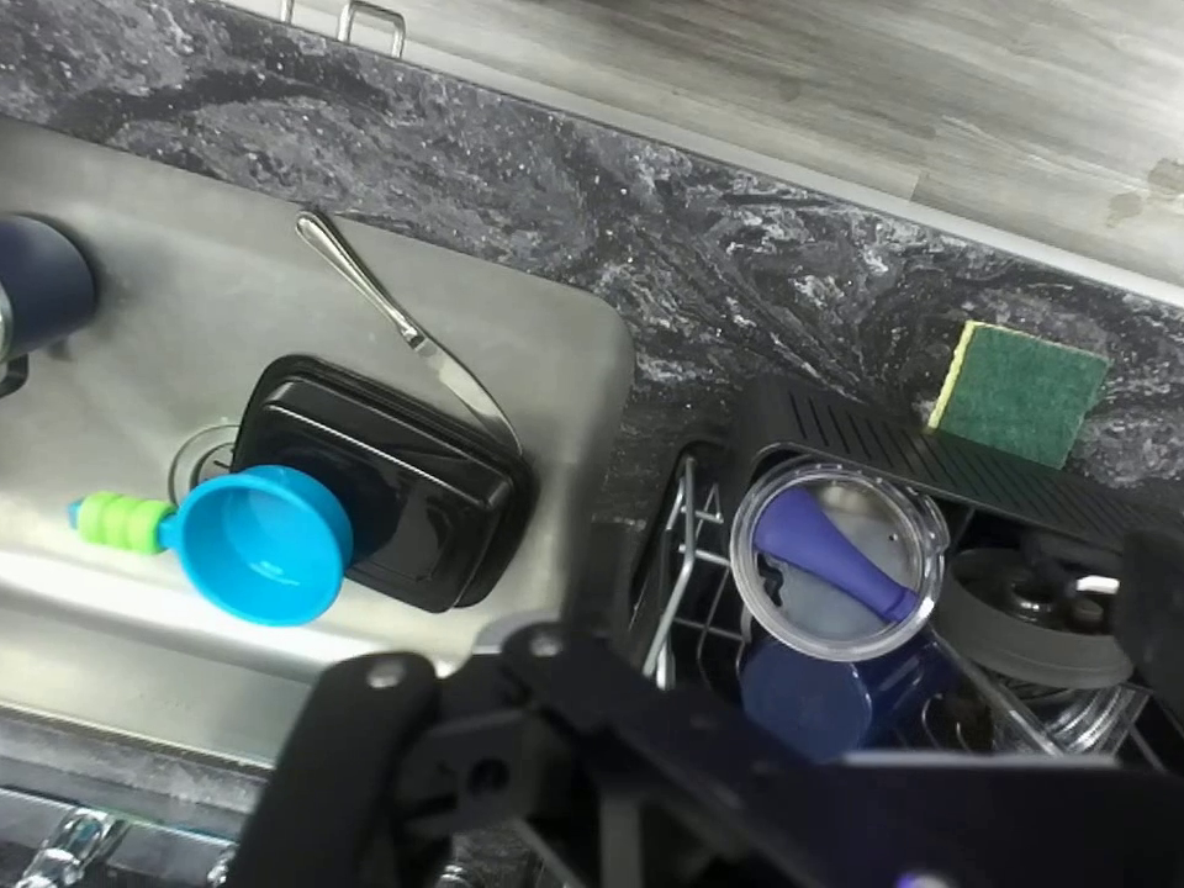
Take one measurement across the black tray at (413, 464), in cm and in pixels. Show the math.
Real size ≈ 21.0 cm
Opposite edges: (242, 423), (512, 550)
Size in the image = √((512 − 242)² + (550 − 423)²) = 298 px
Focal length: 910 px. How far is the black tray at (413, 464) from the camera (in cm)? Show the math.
Distance = focal length × real size / size in the image = 910 × 21.0 / 298 = 64.1 cm
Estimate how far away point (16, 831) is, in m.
0.666
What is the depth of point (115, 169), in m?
0.608
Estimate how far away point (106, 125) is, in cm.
46.3
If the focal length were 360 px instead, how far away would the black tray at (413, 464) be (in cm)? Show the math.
Distance = focal length × real size / size in the image = 360 × 21.0 / 298 = 25.4 cm
